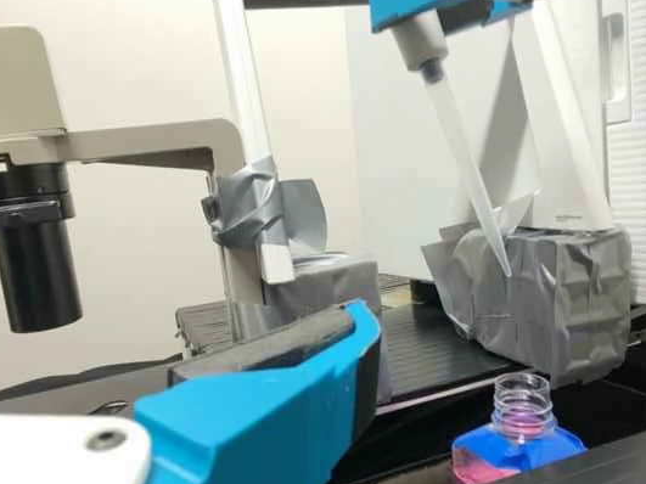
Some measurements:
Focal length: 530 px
distance from camera to the spot at pixel (x=583, y=145)?
A. 10.7 inches B. 30.6 inches C. 18.1 inches
=> C
Estimate the depth separation of the spot at pixel (x=531, y=76) relative to the spot at pixel (x=239, y=183).
A. 6.1 inches B. 8.8 inches C. 4.2 inches
=> C
The spot at pixel (x=586, y=84) or the spot at pixel (x=346, y=274): which one is nearer the camera?
A. the spot at pixel (x=346, y=274) B. the spot at pixel (x=586, y=84)
=> A
